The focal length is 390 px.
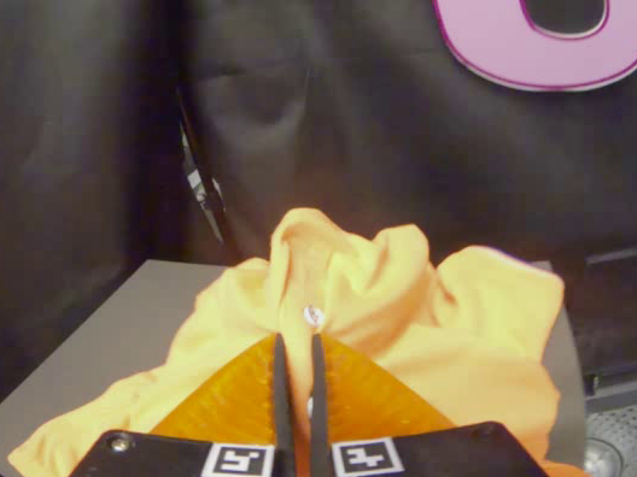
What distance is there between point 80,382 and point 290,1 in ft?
1.545

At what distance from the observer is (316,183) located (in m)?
0.511

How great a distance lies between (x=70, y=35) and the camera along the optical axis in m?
0.274

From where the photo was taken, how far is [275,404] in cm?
9.9

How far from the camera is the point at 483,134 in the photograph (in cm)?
42.6

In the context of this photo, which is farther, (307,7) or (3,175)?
(307,7)

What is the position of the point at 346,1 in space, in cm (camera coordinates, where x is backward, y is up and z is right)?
(-36.3, 29.8, 3.5)

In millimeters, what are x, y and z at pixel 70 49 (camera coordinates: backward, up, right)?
(-280, 197, -238)

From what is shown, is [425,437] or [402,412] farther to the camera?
[402,412]

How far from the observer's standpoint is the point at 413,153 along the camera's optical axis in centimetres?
47.5

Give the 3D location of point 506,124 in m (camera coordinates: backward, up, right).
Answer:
(-0.407, 0.144, 0.222)

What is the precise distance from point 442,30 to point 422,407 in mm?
418

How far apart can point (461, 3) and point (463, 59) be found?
7.4cm

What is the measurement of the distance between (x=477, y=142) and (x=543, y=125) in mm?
87

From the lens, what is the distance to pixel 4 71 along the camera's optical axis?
240 mm

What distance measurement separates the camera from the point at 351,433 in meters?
0.086

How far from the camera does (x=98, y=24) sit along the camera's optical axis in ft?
0.947

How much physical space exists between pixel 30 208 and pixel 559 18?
0.583 meters

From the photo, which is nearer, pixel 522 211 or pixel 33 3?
pixel 33 3

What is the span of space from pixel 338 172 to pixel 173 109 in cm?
23.0

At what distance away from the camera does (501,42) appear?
343mm

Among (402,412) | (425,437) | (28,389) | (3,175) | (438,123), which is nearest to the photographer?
(425,437)

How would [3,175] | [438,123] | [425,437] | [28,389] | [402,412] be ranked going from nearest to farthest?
[425,437]
[402,412]
[28,389]
[3,175]
[438,123]
